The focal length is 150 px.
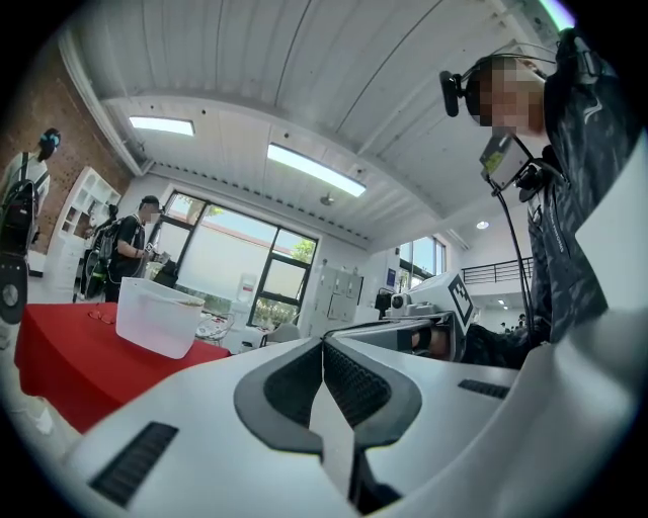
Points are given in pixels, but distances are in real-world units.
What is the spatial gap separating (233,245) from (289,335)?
247.4 cm

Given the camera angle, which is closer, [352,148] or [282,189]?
[352,148]

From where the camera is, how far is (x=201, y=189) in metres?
2.797

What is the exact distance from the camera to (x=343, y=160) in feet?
6.639

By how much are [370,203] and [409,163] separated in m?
1.134

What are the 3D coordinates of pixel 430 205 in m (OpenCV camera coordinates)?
(1.646, -0.817, 2.020)

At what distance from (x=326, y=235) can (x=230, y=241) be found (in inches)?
92.69

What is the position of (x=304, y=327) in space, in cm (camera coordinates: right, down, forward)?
(-41.7, 141.9, 295.7)

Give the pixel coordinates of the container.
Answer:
(156, 316)

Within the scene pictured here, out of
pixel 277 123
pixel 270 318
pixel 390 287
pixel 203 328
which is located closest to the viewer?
pixel 277 123

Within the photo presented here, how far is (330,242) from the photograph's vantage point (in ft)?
12.476

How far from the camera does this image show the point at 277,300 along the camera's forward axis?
3.509 meters

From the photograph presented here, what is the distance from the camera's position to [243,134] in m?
1.759

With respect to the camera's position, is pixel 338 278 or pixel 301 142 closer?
pixel 301 142

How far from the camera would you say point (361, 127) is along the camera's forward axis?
1475mm

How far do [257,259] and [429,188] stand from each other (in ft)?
12.246

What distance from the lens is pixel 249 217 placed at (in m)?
3.490

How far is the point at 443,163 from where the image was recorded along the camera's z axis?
1.532 m
